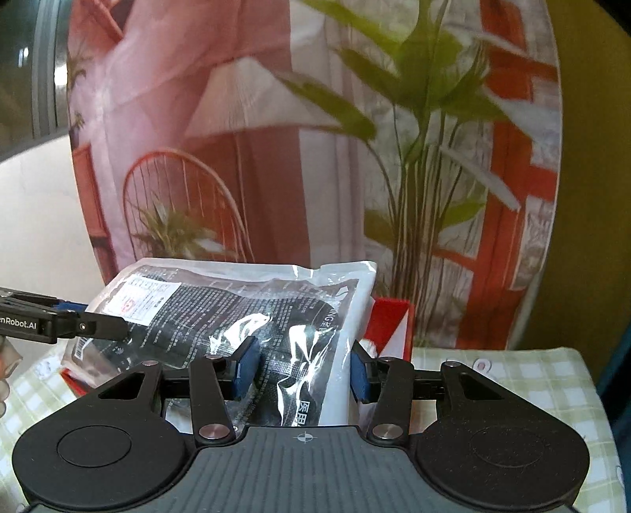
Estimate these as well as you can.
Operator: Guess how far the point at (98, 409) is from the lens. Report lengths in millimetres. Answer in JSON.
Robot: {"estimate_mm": 54}
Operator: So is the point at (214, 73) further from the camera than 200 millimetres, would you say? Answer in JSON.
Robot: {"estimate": true}
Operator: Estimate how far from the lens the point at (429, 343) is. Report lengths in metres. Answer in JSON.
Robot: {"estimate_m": 0.522}
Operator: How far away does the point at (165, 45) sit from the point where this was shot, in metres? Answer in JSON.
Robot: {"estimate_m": 0.407}
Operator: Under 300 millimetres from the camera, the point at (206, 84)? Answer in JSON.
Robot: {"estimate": false}
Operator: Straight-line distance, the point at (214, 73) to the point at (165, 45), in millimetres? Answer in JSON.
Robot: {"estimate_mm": 172}
